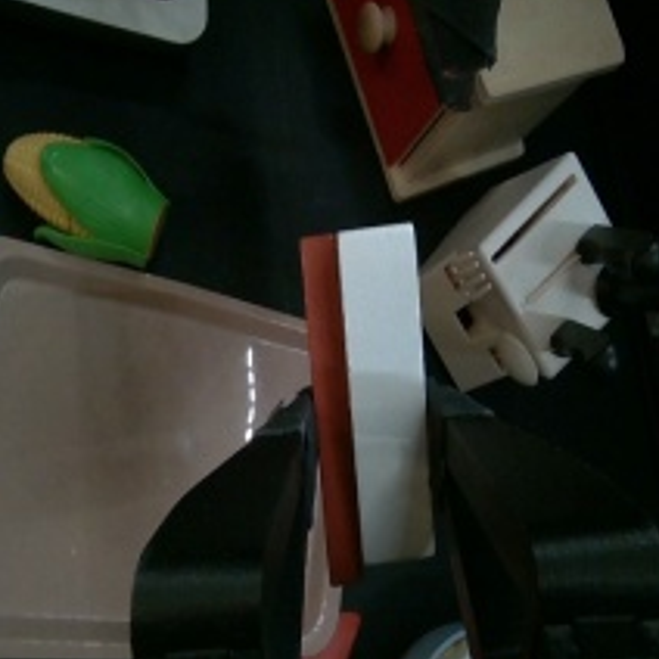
larger camera distance point (548, 278) or point (617, 613): Point (548, 278).
depth to point (368, 66): 380 mm.
point (570, 228) distance to camera: 308 mm.
point (505, 408)–point (337, 10) distance: 283 mm.
camera range to point (505, 408): 414 mm.
farther item, point (390, 281) vs point (337, 10): Point (337, 10).
